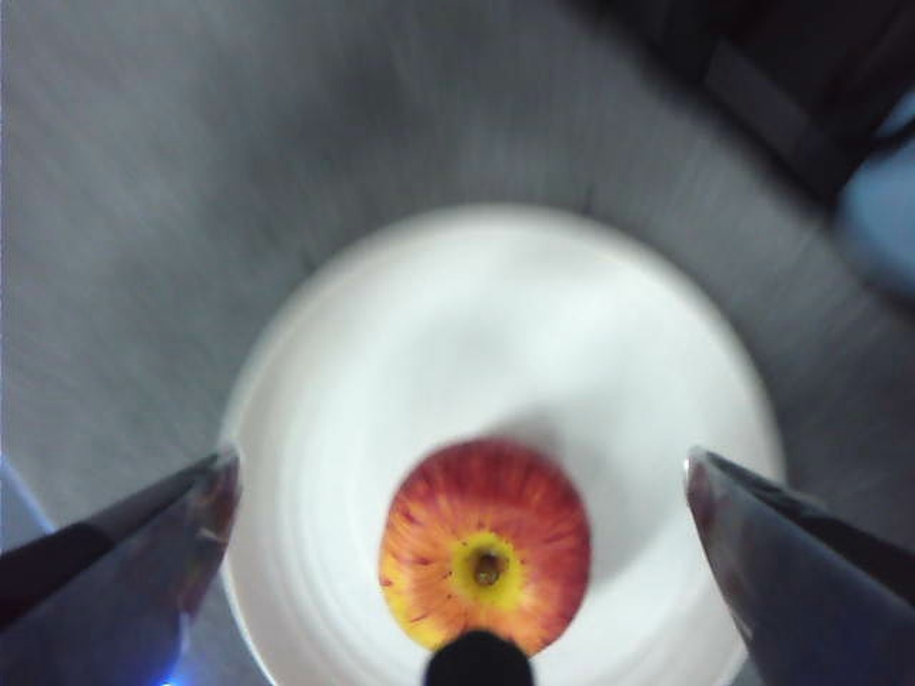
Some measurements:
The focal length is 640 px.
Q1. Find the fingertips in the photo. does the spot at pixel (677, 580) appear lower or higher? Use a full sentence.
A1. The spot at pixel (677, 580) is lower in the photo.

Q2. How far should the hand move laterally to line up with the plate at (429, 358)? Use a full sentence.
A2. The lateral offset of the plate at (429, 358) from the gripper fingertips is 1.5 centimetres to the left.

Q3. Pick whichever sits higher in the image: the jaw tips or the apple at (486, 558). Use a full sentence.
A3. The jaw tips are higher in the image.

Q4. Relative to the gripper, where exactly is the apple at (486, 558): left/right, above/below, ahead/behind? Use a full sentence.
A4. Seen from the gripper's frame, the fingertips reach the apple at (486, 558) by moving 0.5 centimetres to the right, 5.3 centimetres down and 3.6 centimetres forward.

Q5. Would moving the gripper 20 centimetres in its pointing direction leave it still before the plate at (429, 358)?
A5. no

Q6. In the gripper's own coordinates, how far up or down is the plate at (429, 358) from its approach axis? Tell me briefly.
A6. Move the gripper 2.5 centimetres down.

